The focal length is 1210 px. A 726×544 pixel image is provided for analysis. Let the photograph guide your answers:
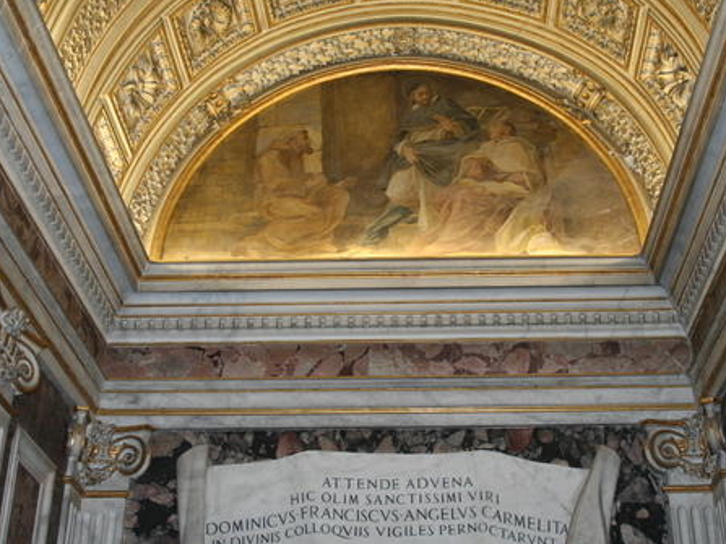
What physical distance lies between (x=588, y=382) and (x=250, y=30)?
12.6ft

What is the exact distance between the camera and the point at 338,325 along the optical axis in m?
8.46

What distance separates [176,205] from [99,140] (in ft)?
3.28

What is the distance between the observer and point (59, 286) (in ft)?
24.9

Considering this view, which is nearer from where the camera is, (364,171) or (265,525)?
(265,525)

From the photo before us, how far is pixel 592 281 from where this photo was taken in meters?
8.50

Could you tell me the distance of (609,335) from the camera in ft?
27.5

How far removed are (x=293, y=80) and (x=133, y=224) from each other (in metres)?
2.13

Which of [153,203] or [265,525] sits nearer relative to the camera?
[265,525]

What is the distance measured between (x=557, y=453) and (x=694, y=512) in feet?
3.13

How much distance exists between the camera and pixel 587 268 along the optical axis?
8.54 meters

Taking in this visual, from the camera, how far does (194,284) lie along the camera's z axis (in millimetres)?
8657

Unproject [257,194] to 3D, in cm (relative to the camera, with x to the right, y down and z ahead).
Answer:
(-81, -60, 936)

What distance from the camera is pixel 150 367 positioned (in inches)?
334

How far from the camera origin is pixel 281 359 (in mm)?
8429

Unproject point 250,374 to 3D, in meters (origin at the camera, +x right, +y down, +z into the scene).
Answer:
(-0.77, 0.71, 8.38)

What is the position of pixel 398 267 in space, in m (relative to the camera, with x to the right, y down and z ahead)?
(0.26, -0.03, 8.65)

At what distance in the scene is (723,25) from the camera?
21.0 ft

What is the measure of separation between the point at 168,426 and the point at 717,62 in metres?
4.28

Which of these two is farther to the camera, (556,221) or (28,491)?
(556,221)

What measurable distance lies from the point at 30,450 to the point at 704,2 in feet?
16.6
